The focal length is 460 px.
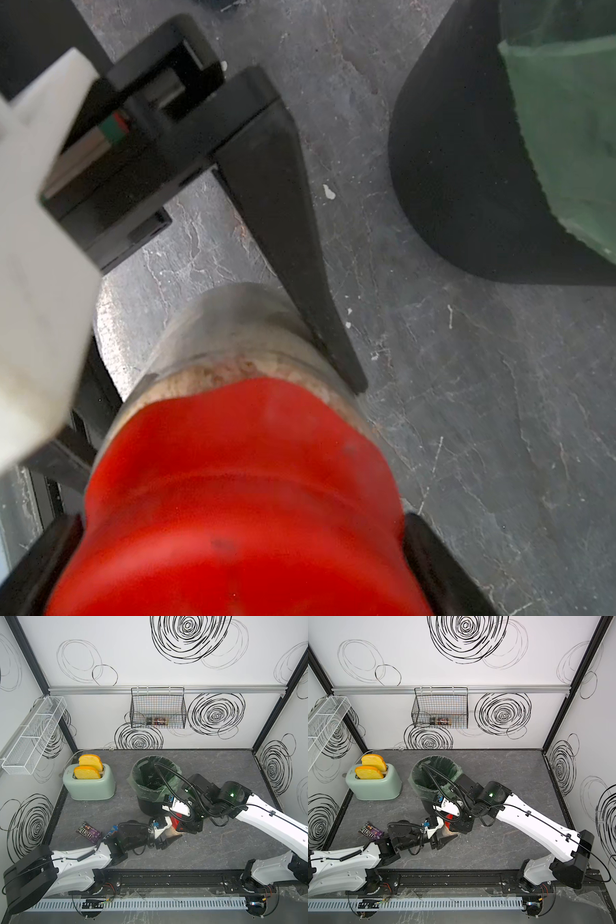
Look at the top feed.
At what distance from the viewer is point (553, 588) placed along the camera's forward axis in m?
0.353

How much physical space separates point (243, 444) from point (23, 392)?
0.044 m

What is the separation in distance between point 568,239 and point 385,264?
0.142m

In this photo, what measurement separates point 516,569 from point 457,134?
28.0cm

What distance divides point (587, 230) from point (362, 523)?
15.4 cm

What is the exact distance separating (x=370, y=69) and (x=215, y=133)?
27.1 cm

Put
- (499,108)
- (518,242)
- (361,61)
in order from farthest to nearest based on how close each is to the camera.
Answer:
1. (361,61)
2. (518,242)
3. (499,108)

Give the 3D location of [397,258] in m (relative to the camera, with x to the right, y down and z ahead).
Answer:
(0.059, -0.033, 0.335)

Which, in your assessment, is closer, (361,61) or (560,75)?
(560,75)

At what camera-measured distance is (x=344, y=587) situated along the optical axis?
0.213 feet

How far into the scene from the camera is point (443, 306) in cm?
34.0

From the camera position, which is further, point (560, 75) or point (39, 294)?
point (560, 75)

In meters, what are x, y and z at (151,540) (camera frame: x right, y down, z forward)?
(-0.022, 0.029, 0.061)

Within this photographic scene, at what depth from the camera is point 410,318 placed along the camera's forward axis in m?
0.337

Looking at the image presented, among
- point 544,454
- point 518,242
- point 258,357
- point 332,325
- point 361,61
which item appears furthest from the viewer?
point 544,454

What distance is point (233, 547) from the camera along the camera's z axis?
6.2cm

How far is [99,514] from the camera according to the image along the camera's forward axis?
73 mm

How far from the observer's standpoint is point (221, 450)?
7.4 cm

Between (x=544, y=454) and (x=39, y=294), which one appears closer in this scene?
(x=39, y=294)

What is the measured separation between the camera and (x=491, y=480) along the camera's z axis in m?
0.346

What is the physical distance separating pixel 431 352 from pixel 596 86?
231mm

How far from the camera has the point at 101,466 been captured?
82 mm

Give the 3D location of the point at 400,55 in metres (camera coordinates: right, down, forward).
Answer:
(0.063, -0.168, 0.332)
